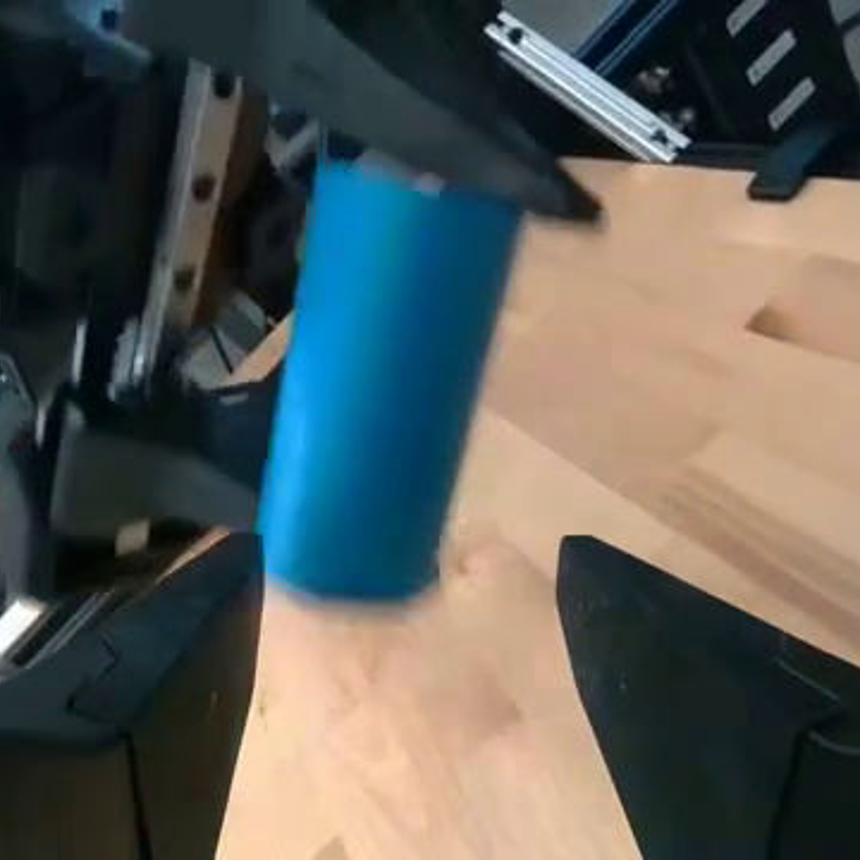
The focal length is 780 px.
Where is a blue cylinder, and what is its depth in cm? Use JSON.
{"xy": [409, 249], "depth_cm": 9.8}
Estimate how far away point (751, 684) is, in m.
0.068
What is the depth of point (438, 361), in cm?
10.2
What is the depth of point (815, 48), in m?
0.581
